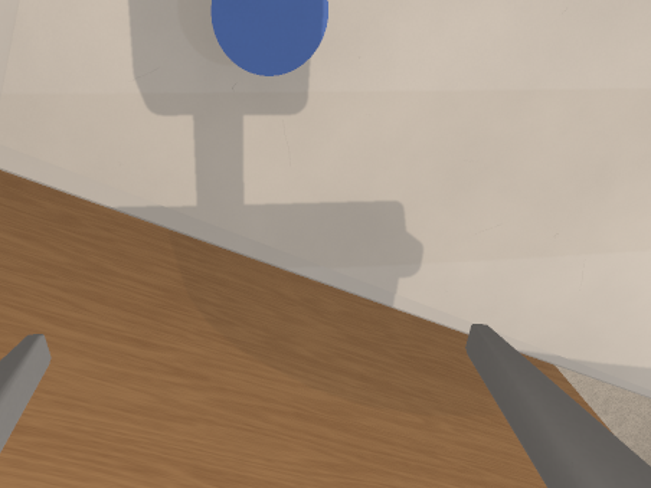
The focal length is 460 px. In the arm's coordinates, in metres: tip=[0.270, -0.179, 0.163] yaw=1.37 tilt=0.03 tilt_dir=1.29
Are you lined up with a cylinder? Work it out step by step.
Cylinder: pixel (270, 10)
Spot straight below the gripper: (246, 165)
Gap right in the image: about 0.009 m
Gap up in the image: about 0.060 m
Image right, in the arm's axes = (cos(yaw), sin(yaw)) = (cos(1.37), sin(1.37)) = (0.199, 0.980)
Image up, in the arm's axes = (-sin(yaw), cos(yaw)) = (-0.980, 0.199)
Move = gap right * image right + gap up * image up = 0.009 * (0.199, 0.980) + 0.060 * (-0.980, 0.199) = (-0.057, 0.021) m
Target = tip + move = (0.270, -0.179) + (-0.057, 0.021) = (0.213, -0.158) m
Distance to move = sqrt((-0.057)^2 + 0.021^2) = 0.061 m
Lined up (within 0.02 m)? 0.061 >= 0.02, so no
